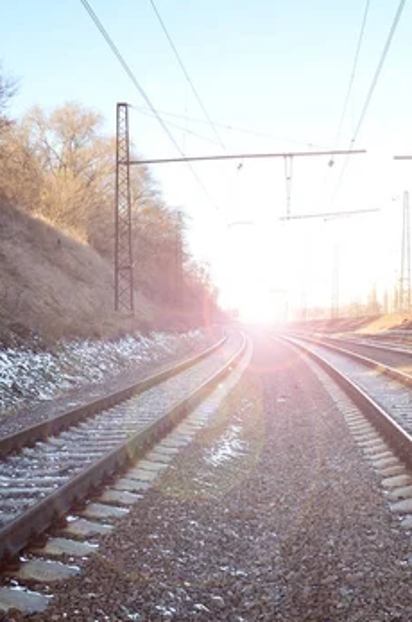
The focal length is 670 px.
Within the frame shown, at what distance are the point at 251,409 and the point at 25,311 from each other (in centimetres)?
810

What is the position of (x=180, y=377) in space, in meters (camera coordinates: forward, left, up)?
(16.58, 0.64, -1.67)

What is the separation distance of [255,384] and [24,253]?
11.1 meters

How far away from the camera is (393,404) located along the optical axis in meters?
12.0

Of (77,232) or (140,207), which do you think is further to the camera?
(140,207)

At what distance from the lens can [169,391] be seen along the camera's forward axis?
13482 millimetres

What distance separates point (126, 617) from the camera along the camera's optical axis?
3595 millimetres

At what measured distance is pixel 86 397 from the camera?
13.1 m

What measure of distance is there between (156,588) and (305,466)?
145 inches

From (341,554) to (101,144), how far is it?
142 ft

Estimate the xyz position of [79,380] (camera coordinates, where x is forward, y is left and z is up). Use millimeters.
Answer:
(15423, 2904, -1630)

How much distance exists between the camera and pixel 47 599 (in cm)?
370

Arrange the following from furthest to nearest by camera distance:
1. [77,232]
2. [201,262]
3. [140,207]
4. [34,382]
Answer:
[201,262], [140,207], [77,232], [34,382]

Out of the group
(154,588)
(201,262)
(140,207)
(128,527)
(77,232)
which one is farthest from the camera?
(201,262)

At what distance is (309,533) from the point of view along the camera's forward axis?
5082mm

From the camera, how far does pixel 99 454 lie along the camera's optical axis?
754 cm

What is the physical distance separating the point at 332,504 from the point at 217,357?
59.2ft

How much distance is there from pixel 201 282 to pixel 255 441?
5931cm

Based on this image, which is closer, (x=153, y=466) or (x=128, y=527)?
(x=128, y=527)

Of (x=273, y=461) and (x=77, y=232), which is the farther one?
(x=77, y=232)

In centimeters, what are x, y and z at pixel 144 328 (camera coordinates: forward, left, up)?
(2759, 253, -78)

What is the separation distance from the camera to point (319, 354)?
2681 cm

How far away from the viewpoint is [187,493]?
6.28 metres
